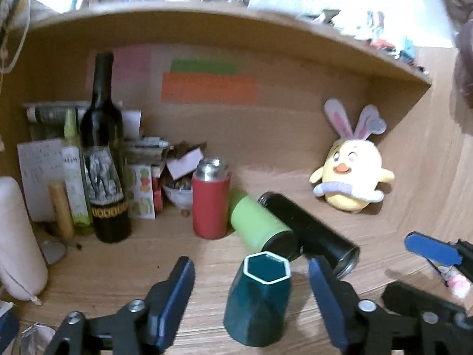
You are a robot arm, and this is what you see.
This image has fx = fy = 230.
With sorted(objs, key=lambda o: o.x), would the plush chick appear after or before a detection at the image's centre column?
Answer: after
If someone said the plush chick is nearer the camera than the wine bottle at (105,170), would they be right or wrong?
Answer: wrong
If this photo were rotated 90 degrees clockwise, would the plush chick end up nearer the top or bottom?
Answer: bottom
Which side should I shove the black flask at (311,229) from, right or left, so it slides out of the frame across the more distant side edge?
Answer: right
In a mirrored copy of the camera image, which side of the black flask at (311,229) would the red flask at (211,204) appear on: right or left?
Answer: right
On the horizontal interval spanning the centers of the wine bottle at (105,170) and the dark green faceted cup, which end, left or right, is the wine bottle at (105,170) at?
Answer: left
